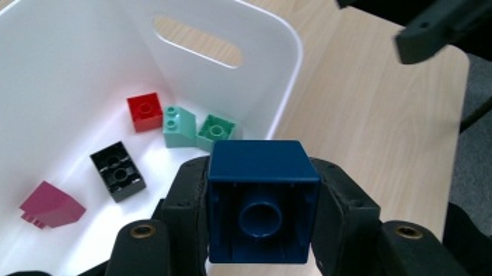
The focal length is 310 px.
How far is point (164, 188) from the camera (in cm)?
29.8
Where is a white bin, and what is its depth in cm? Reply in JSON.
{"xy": [37, 80], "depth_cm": 23.1}
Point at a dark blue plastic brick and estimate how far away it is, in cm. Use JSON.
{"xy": [262, 174], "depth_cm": 8.2}
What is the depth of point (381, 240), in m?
0.068
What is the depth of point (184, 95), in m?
0.326
